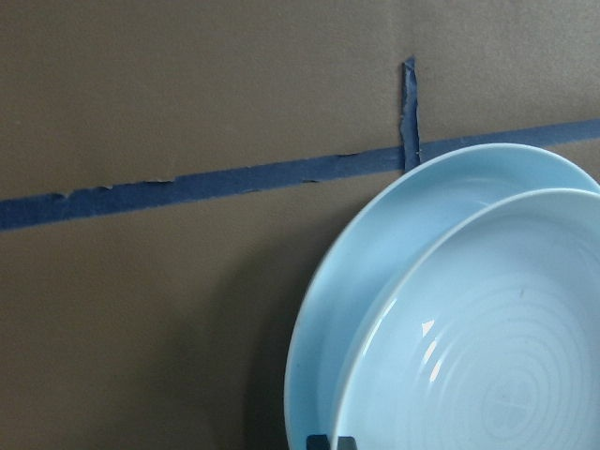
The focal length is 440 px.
> Pick the nearer of pixel [162, 34] and pixel [554, 257]. Tell me briefly.
Pixel [162, 34], by the look of it.
> What depth does the camera see pixel [332, 368] at (mm)? Answer in a sentence.
It's 178 millimetres away.
> What's the straight distance from pixel [162, 34] over to pixel [554, 257] (mm)? Tell me briefly.
Best guess: 171 millimetres.
> I'd like the distance from the camera to pixel [37, 345]. Report lengths in mm. Answer in a sentence.
It's about 147 millimetres away.
> What's the straight distance from pixel [97, 237] over to pixel [510, 81] (mm)? Tell me briefly.
approx 183 millimetres
> What is the depth separation between pixel [97, 237] and pixel [510, 81], the farther of the two (mm)? Tell me briefly.
48 millimetres more distance.
> Can you tell how far pixel [310, 246] is from the camera (mm)? Tell me briefly.
Roughly 174 millimetres from the viewpoint.
